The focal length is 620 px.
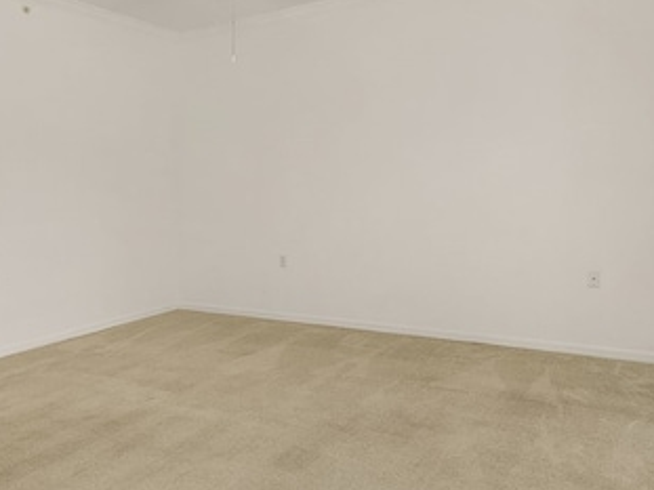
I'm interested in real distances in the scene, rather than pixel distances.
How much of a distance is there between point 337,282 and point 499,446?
258 cm

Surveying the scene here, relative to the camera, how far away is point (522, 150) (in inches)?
182

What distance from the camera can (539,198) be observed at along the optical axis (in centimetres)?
460

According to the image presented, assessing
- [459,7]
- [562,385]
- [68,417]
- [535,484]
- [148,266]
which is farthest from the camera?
[148,266]

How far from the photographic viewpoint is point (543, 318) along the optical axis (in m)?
4.66

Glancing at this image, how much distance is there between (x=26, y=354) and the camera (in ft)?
14.6

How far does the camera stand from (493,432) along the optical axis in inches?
125

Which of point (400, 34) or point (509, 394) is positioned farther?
point (400, 34)

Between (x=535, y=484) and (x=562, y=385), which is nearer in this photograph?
(x=535, y=484)

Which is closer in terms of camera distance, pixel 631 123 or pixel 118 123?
pixel 631 123

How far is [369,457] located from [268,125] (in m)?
3.51

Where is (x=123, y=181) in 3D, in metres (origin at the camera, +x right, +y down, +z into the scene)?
(-1.87, -0.58, 5.47)

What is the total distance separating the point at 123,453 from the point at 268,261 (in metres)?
3.05

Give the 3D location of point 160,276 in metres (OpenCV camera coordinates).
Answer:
(-1.64, 0.30, 5.96)

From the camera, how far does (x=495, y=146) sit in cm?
470

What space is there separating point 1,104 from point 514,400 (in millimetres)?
3971

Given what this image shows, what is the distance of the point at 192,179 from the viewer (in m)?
6.07

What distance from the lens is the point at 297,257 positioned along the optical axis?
561 centimetres

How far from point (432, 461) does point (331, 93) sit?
3.34m

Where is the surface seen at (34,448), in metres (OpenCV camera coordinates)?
(-1.38, 0.95, 2.86)

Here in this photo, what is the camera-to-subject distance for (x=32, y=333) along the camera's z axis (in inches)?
183

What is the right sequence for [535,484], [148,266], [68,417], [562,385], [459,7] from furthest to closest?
[148,266] > [459,7] > [562,385] > [68,417] > [535,484]

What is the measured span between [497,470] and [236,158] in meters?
3.86
